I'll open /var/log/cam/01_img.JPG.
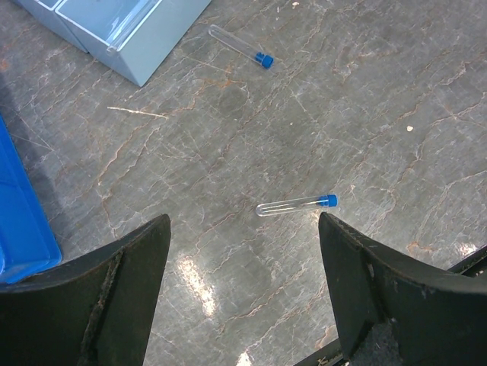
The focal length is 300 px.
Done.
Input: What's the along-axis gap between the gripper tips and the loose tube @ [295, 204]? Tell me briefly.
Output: The loose tube @ [295, 204] is 104 mm ahead.
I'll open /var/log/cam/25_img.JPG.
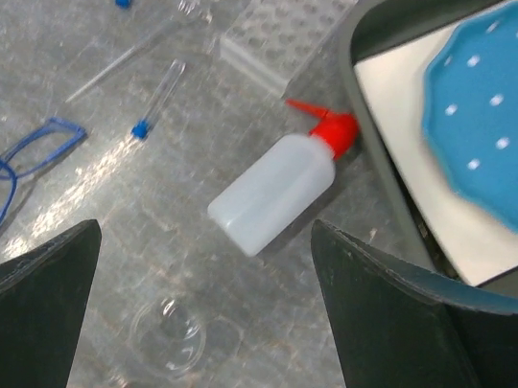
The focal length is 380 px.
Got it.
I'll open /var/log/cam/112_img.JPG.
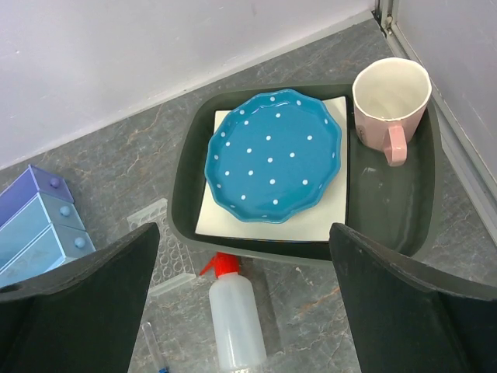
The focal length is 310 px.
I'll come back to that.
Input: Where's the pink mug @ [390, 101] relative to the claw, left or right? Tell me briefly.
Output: Right, no doubt.
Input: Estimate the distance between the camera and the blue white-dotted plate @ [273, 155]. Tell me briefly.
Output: That's 430 mm.
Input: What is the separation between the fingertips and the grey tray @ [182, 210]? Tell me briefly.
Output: The fingertips are 326 mm from the grey tray @ [182, 210].
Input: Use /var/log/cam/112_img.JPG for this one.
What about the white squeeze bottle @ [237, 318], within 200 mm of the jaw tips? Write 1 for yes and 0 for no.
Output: 0
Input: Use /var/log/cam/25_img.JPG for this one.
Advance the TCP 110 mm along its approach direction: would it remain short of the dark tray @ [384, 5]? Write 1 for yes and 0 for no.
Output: 1
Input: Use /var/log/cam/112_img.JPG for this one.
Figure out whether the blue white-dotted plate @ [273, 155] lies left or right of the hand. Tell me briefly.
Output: My answer: right.
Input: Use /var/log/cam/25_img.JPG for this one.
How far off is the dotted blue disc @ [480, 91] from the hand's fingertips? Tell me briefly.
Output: Distance is 294 mm.
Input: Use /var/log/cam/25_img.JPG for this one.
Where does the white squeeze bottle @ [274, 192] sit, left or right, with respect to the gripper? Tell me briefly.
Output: Right, no doubt.
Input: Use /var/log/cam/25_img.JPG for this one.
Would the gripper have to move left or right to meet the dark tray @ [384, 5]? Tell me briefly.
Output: Right.
